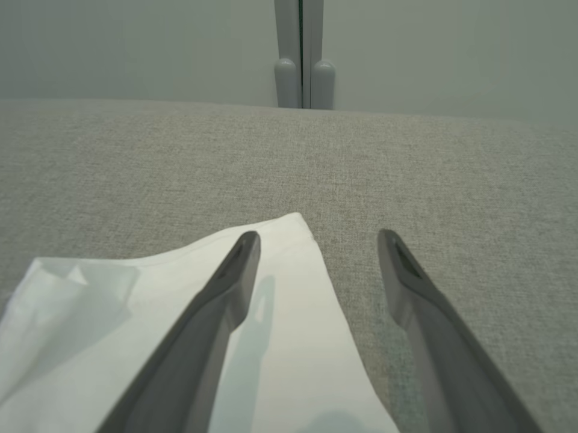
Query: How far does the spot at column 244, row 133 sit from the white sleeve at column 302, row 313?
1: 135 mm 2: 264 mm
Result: 1
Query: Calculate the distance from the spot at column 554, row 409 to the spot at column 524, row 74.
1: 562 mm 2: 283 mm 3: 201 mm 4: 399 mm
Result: 1
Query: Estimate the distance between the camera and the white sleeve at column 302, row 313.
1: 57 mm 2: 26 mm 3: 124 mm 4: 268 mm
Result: 3
